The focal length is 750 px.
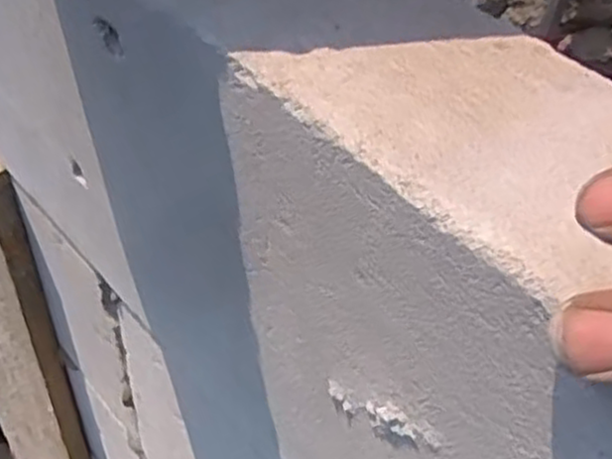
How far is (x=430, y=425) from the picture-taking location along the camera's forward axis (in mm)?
209

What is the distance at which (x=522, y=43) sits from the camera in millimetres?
207

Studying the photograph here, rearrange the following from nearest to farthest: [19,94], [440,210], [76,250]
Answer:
[440,210] < [19,94] < [76,250]

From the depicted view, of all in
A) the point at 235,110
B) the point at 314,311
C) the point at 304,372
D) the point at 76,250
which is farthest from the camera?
the point at 76,250

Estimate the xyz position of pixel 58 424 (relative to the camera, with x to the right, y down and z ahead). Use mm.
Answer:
(-221, 172, 664)

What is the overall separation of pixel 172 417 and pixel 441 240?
0.299m

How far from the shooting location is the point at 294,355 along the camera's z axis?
25.3 centimetres

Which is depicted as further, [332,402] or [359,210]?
[332,402]

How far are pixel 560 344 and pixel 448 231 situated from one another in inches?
1.34

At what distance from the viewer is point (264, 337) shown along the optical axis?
0.864 feet

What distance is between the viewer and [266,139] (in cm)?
19.9

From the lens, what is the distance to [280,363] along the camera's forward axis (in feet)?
0.865

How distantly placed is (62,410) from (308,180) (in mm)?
530

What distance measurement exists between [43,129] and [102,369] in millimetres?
217

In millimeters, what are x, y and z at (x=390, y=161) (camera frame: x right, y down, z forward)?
(19, -16, 173)

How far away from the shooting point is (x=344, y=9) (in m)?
0.212

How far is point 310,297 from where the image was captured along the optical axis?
22.5 centimetres

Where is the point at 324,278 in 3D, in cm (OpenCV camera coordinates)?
(0.5, 1.3, 21.2)

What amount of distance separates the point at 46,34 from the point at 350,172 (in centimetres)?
16.2

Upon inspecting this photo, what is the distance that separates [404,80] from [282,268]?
71mm

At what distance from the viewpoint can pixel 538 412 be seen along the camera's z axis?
0.173 meters

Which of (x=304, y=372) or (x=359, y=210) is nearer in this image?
(x=359, y=210)

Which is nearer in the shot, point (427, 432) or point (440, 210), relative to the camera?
point (440, 210)
